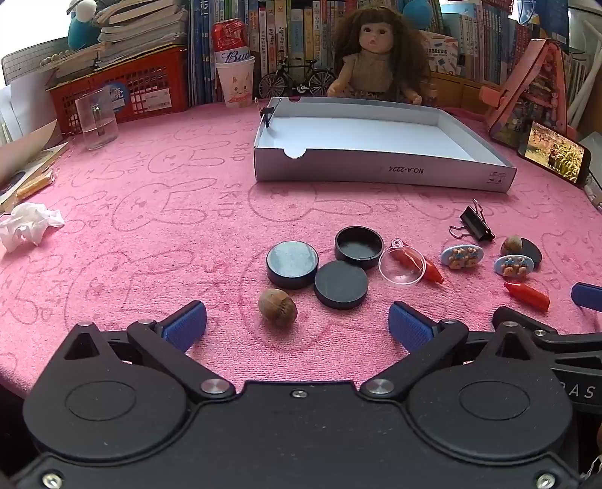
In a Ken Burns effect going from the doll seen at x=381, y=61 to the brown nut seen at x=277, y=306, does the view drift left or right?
left

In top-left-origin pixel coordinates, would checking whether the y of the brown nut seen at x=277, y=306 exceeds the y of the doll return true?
yes

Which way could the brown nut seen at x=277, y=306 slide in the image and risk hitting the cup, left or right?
left

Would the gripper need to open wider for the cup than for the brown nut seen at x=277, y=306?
yes

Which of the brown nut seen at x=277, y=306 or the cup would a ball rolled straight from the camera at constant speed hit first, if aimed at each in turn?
the brown nut

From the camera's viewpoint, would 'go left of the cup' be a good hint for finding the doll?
no

